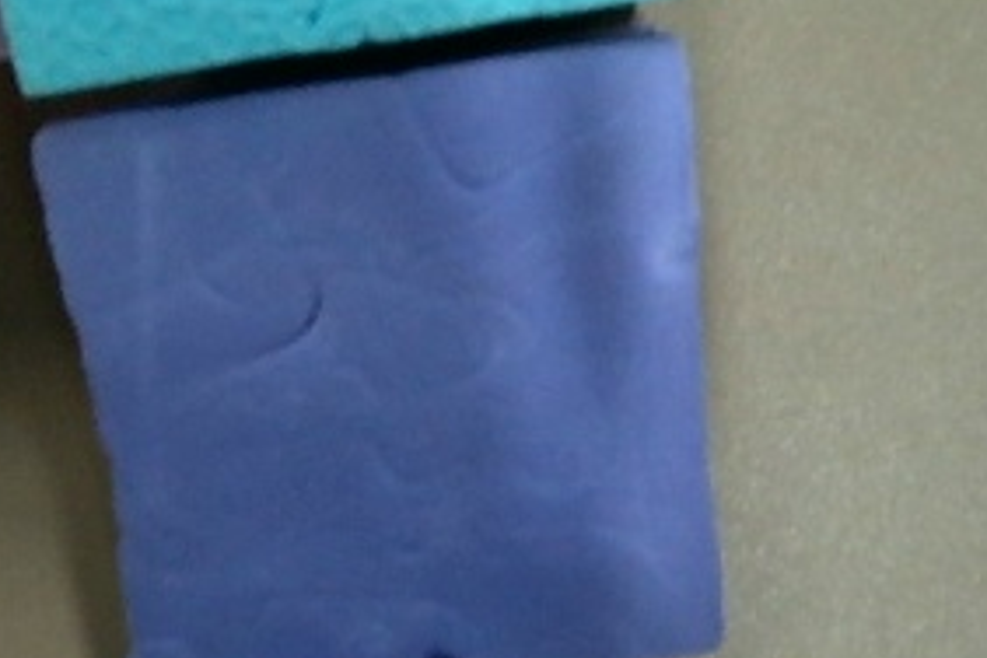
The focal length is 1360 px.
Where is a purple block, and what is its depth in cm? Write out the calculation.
Position in the image: (390, 323)
Edges: (104, 428), (699, 339)
Apparent span = √((699 − 104)² + (428 − 339)²) = 602 px
True span ≈ 5.7 cm
Depth = focal length × true span ÷ apparent span = 1360 × 5.7 ÷ 602 = 12.9 cm
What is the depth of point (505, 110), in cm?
11.9
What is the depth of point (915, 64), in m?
0.167
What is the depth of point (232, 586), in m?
0.135
